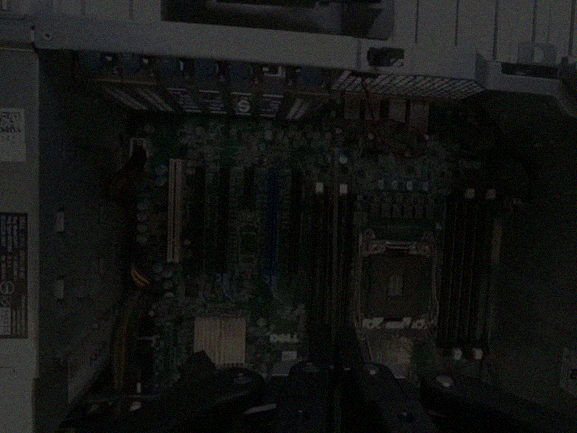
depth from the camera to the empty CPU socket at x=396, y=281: 15.1 inches
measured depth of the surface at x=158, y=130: 14.0 inches
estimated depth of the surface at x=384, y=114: 14.0 inches
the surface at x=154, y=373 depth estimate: 14.5 inches
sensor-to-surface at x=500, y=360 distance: 14.9 inches
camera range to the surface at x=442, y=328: 15.4 inches
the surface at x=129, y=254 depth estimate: 14.4 inches
